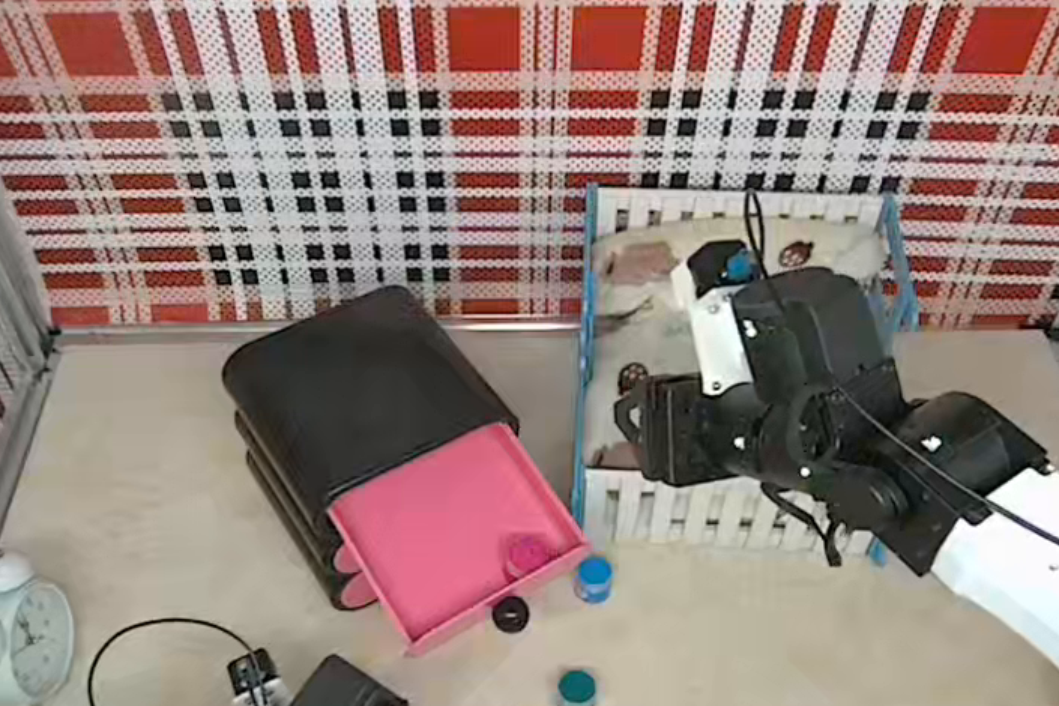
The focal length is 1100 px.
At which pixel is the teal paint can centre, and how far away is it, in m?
(576, 691), 0.941 m
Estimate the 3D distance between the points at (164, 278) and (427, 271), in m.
0.301
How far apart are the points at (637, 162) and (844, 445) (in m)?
0.630
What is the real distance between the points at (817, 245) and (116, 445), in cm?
73.8
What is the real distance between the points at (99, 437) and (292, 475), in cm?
36.6
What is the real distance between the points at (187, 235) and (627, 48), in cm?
52.2
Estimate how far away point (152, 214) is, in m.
1.188
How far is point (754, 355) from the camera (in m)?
0.592
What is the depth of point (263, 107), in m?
1.081
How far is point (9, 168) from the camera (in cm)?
114.4
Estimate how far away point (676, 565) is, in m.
1.046
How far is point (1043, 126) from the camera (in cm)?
108.3
